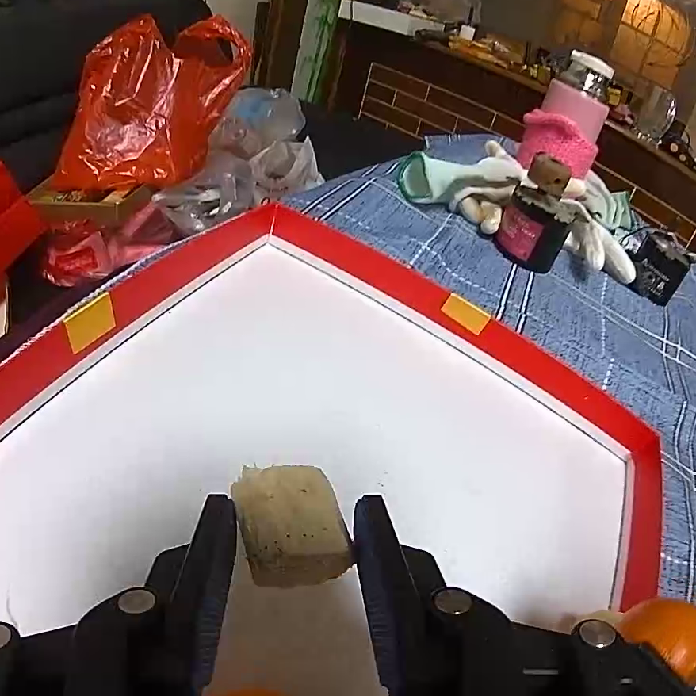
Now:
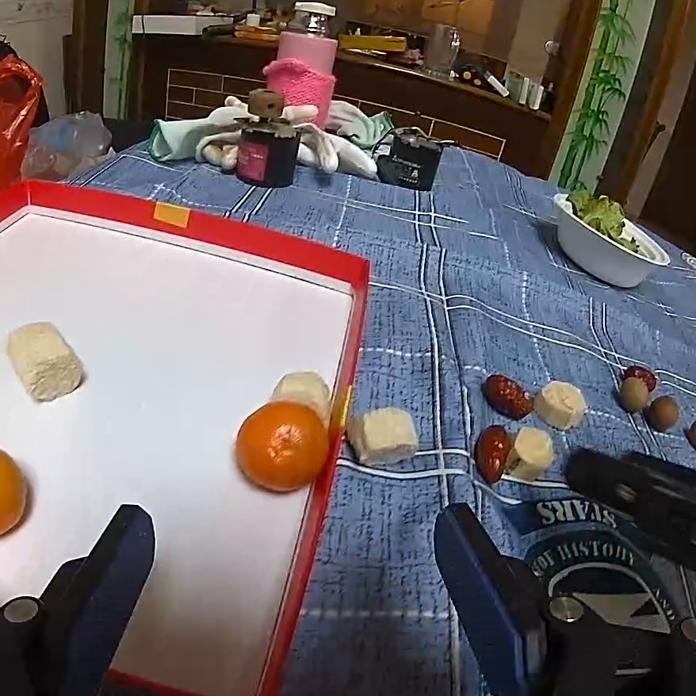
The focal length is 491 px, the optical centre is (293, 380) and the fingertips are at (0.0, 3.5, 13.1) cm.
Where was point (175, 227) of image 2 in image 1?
[465, 329]
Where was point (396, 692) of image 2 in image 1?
out of view
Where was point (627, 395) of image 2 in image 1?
out of view
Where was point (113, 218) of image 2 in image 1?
[382, 289]
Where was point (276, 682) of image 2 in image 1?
out of view
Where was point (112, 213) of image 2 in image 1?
[381, 282]
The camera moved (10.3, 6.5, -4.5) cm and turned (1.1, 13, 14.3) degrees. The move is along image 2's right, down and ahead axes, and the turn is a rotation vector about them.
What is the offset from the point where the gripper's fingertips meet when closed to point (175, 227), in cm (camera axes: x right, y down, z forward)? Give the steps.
In image 1: (465, 329)
Lens distortion: too large to triangulate
Depth by eye ≈ 30.8 cm
Right of the camera ≈ -7.9 cm
Down from the camera ≈ -10.2 cm
Offset = (right, down, depth) − fingertips = (-7.9, -10.2, 30.8) − (0.0, 3.5, 13.1) = (-7.9, -13.7, 17.7) cm
Between the fingers? no
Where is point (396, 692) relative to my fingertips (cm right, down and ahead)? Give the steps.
In image 1: out of view, so can't triangulate
Depth by eye ≈ 13.3 cm
Right of the camera ≈ 3.3 cm
Down from the camera ≈ 10.1 cm
Offset = (right, down, depth) − fingertips = (3.3, 10.1, 13.3) − (0.0, 3.5, 13.1) = (3.3, 6.6, 0.2) cm
Between the fingers? no
